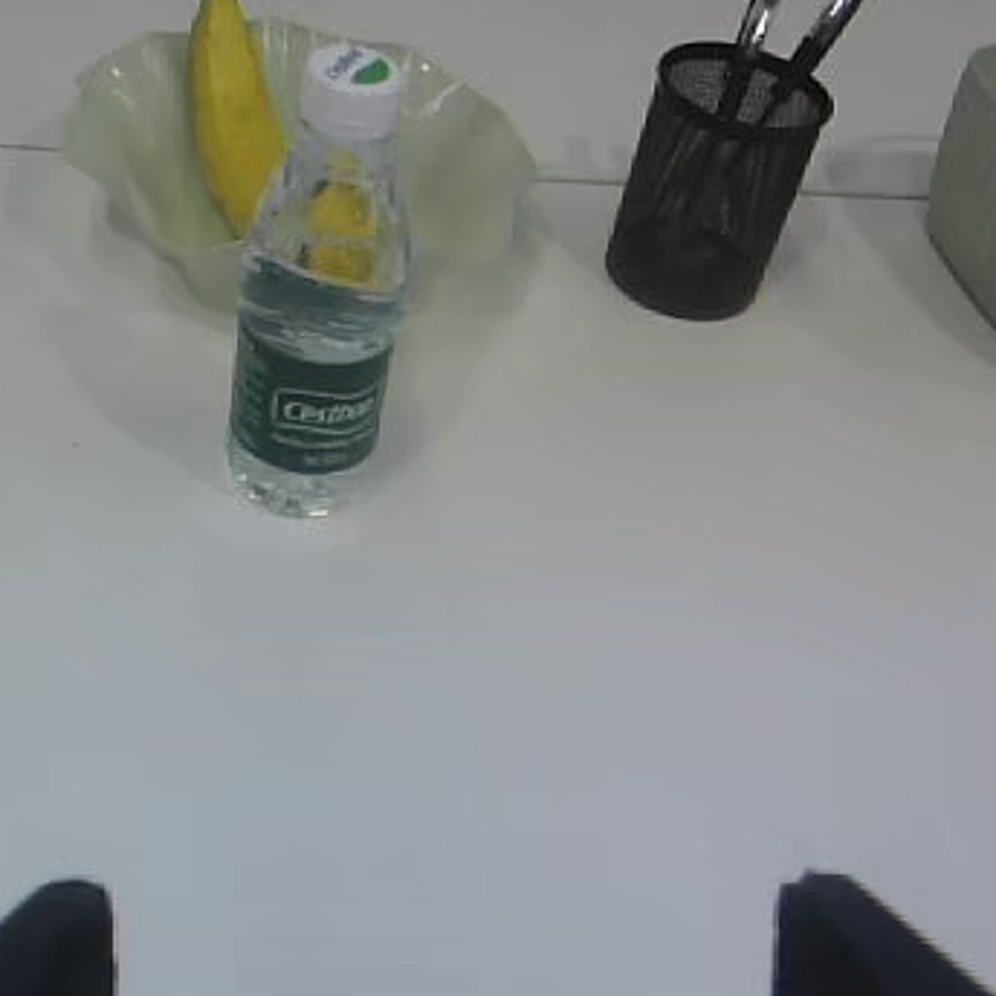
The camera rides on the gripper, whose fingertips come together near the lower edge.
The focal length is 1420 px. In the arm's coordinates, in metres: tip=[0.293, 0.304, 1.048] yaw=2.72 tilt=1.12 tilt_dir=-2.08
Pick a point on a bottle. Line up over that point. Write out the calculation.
Bottle: pixel (325, 247)
Going straight down, the gripper lands: below the picture
Offset right in the picture ≈ -0.009 m
Offset up in the picture ≈ 0.354 m
Picture right, in the arm's axes = (cos(yaw), sin(yaw)) = (cos(2.72), sin(2.72)) = (-0.912, 0.409)
Picture up, in the arm's axes = (-sin(yaw), cos(yaw)) = (-0.409, -0.912)
Move = offset right * picture right + offset up * picture up = -0.009 * (-0.912, 0.409) + 0.354 * (-0.409, -0.912) = (-0.137, -0.327) m
Target = tip + move = (0.293, 0.304) + (-0.137, -0.327) = (0.156, -0.023) m
Distance to move = sqrt((-0.137)^2 + (-0.327)^2) = 0.355 m
Lined up already (within 0.02 m)? 0.355 >= 0.02, so no
